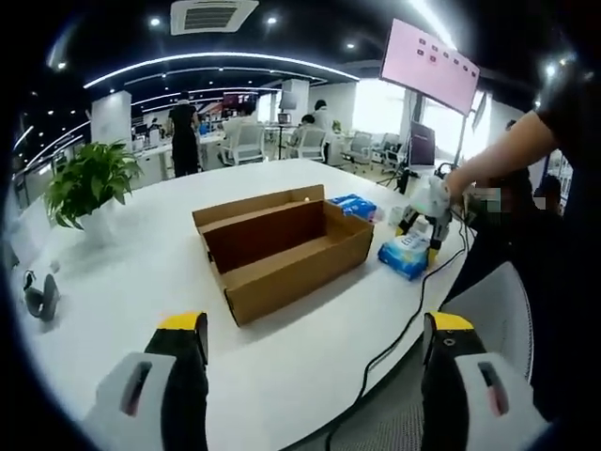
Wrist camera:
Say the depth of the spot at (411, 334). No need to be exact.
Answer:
~26 centimetres.
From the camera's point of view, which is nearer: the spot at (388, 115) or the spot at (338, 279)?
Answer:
The spot at (338, 279).
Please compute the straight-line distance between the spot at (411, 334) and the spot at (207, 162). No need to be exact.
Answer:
~336 centimetres.
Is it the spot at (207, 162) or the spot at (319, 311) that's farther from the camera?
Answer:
The spot at (207, 162).
